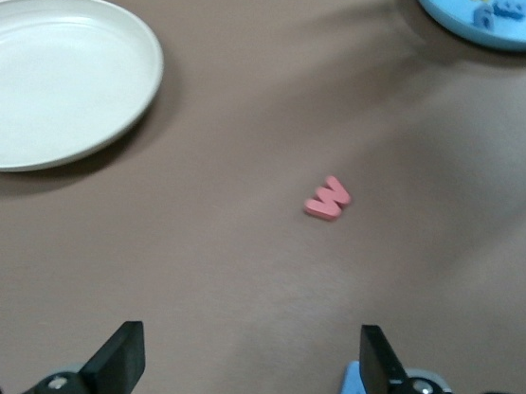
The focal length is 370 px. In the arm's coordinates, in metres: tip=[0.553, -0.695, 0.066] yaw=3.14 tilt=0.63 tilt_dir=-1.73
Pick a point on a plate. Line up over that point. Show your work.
Plate: pixel (67, 66)
Spot straight below the gripper: (247, 363)
Error right in the image ~ -0.165 m
Error up in the image ~ 0.244 m
Image right, in the arm's axes = (cos(yaw), sin(yaw)) = (cos(3.14), sin(3.14)) = (-1.000, 0.002)
Image up, in the arm's axes = (-sin(yaw), cos(yaw)) = (-0.002, -1.000)
Move = error right * image right + error up * image up = -0.165 * (-1.000, 0.002) + 0.244 * (-0.002, -1.000) = (0.165, -0.244) m
New position = tip + move = (0.553, -0.695) + (0.165, -0.244) = (0.718, -0.939) m
Distance to move = sqrt(0.165**2 + (-0.244)**2) = 0.295 m
Lined up before the move (within 0.02 m)? 0.295 >= 0.02, so no
